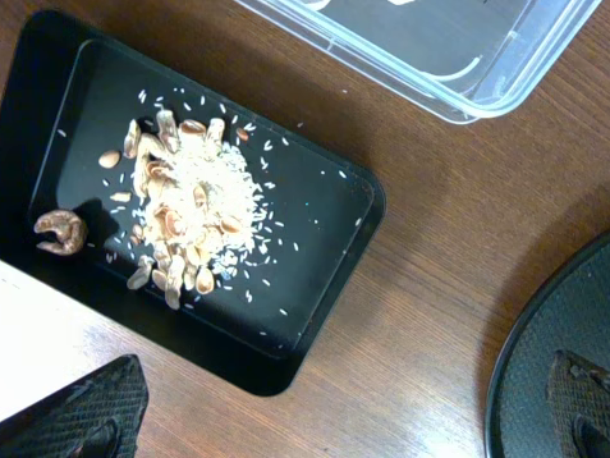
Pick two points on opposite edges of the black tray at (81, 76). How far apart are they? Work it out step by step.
Physical size: about 18.5 cm
Edge pixels: (103, 314), (218, 94)
Size in pixels = sqrt((218 - 103)^2 + (314 - 94)^2) = 248 px
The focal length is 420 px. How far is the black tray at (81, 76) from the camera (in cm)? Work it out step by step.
Distance = focal length * physical size / size in pixels = 420 * 18.5 / 248 = 31.3 cm
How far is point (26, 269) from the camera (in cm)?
30.7
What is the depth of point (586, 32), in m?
0.274
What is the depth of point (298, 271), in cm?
32.5
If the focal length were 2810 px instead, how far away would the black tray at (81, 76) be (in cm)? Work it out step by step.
Distance = focal length * physical size / size in pixels = 2810 * 18.5 / 248 = 209.6 cm
